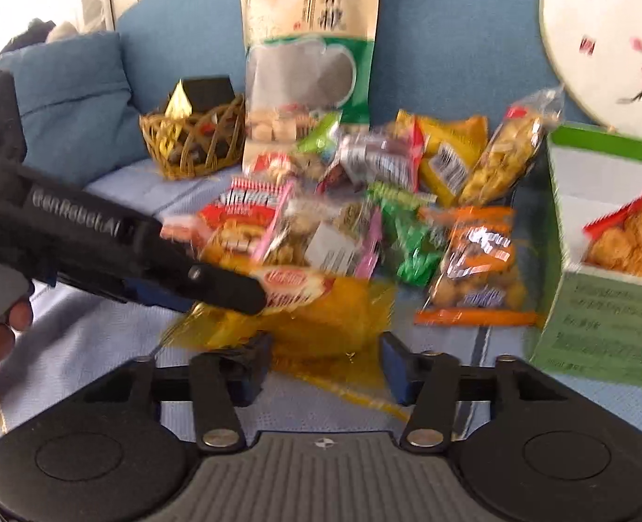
The camera is separated from the tall green-and-white bag at (x=310, y=42) by 28 cm.
Comparing how far pixel (x=453, y=317) and pixel (x=102, y=60) are from the camera, the nearer is pixel (x=453, y=317).
The estimated distance from pixel (x=387, y=124) to the tall green-and-white bag at (x=310, y=42) is 11 cm.
In camera coordinates, pixel (x=250, y=18) has a depth of 31 cm.
